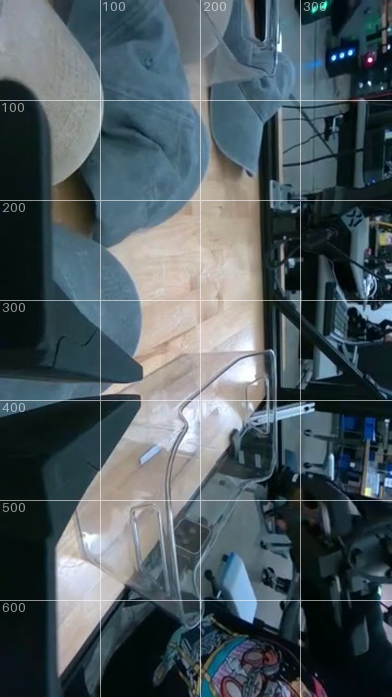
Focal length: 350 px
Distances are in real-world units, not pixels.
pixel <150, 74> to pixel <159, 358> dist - 26.4 cm
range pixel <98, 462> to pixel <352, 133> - 125.6 cm
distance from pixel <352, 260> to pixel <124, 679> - 102.8 cm
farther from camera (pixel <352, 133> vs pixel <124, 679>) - pixel <352, 133>
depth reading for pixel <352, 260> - 100.3 cm
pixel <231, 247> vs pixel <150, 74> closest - pixel <150, 74>
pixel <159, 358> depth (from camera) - 41.4 cm
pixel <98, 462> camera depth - 7.4 cm
